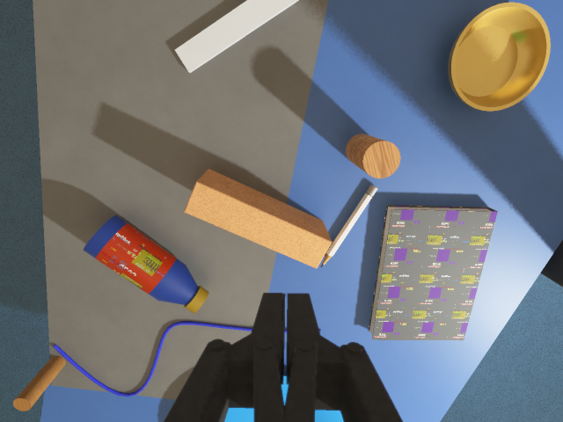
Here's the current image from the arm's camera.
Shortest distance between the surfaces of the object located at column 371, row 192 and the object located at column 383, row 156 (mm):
25
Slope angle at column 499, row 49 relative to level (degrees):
0
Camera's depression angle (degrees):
71
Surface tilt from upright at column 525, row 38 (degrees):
33
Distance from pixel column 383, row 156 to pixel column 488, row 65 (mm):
163
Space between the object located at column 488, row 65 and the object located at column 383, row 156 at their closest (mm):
86
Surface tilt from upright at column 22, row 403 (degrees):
89
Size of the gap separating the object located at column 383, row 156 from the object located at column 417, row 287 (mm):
58
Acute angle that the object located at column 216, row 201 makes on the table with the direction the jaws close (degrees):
25
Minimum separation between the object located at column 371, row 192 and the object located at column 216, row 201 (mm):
23
